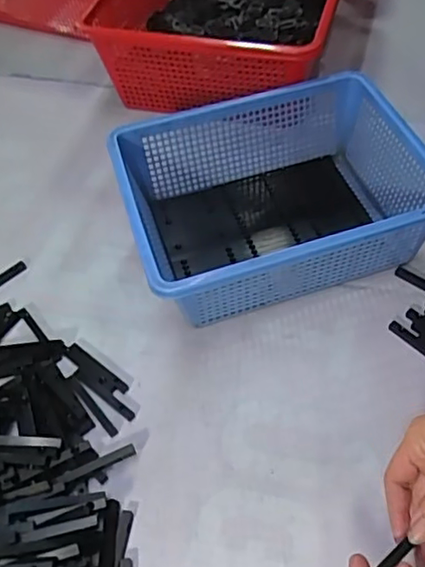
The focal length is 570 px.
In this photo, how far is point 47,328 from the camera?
23.98 inches

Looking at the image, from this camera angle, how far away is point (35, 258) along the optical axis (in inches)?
26.26

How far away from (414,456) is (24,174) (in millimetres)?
608

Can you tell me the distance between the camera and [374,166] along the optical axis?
0.69 meters

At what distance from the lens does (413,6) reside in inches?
41.96

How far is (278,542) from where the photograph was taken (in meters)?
0.45

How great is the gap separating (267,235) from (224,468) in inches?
10.41

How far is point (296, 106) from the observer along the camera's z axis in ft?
2.25

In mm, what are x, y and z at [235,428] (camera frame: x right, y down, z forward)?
(22, 131, 510)

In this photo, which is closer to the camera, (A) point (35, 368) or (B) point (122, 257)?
(A) point (35, 368)

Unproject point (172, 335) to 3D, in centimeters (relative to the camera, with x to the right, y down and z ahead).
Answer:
(-3.9, 5.2, 57.9)

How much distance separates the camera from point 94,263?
660 millimetres

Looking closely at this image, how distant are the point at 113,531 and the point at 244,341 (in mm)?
210

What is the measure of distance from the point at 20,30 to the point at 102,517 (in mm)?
866

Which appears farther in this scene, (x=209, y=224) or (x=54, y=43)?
(x=54, y=43)

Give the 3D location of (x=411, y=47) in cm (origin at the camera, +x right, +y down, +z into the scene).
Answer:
(34.2, -40.3, 98.0)

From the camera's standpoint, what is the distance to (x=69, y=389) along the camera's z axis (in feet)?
1.80

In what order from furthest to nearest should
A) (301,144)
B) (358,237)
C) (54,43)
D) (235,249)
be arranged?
(54,43) > (301,144) > (235,249) > (358,237)

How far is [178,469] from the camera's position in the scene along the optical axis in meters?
0.49

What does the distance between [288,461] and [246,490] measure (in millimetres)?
43

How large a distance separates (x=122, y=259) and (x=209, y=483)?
0.927 feet

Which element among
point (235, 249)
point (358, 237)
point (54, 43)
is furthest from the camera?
point (54, 43)

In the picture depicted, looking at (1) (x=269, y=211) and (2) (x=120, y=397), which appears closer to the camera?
(2) (x=120, y=397)
